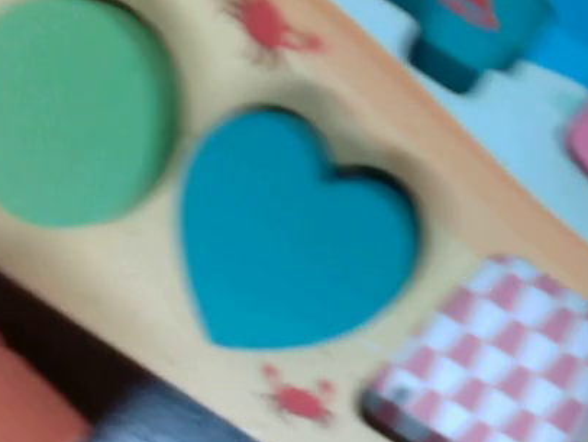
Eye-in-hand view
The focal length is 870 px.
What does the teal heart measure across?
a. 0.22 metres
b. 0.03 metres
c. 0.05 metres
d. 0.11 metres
b

